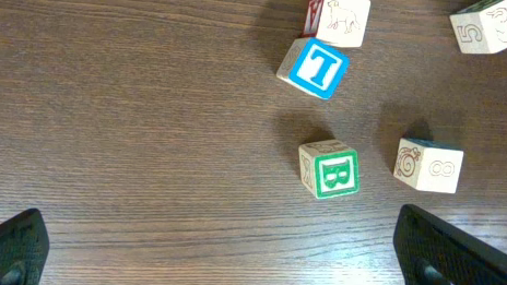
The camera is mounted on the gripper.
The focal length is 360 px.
forward gap from the gripper tips along the gripper's axis to the green-lettered block at [328, 156]:
12.2 cm
the green-lettered block at [328, 156] left or right of hand:
right
